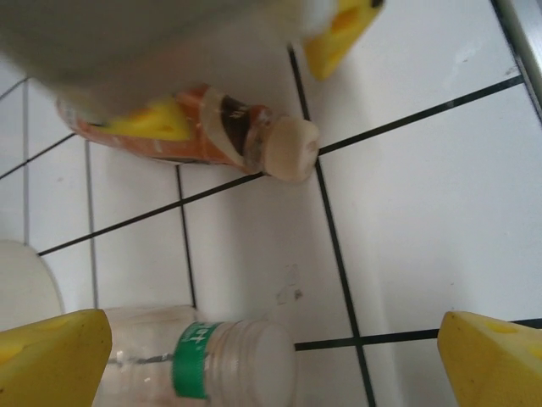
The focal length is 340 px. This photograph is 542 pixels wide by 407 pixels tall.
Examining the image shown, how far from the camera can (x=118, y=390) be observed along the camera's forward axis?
0.775 feet

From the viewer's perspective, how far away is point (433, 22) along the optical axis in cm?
16.5

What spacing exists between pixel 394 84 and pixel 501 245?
91 mm

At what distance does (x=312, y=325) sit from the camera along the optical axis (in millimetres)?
175

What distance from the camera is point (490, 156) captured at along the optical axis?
0.480 ft

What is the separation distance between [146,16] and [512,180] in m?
0.158

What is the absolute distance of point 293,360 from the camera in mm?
167

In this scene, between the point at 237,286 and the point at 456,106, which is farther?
the point at 237,286

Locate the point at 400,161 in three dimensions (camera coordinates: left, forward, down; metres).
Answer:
(-0.065, 0.164, -0.022)

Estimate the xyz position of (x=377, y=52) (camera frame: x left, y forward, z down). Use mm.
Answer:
(-57, 177, -81)

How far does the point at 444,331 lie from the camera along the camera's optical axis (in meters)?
0.092

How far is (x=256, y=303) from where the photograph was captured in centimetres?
19.3

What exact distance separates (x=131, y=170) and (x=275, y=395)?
19.2 cm

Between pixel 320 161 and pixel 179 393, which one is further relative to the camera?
pixel 320 161

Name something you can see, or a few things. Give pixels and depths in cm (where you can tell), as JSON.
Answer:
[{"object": "orange bottle", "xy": [212, 127], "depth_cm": 17.4}, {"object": "clear green-banded bottle", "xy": [229, 360]}]

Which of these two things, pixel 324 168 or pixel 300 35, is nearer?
pixel 300 35

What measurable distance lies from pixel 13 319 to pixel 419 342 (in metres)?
0.283

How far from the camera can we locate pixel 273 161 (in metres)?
0.167
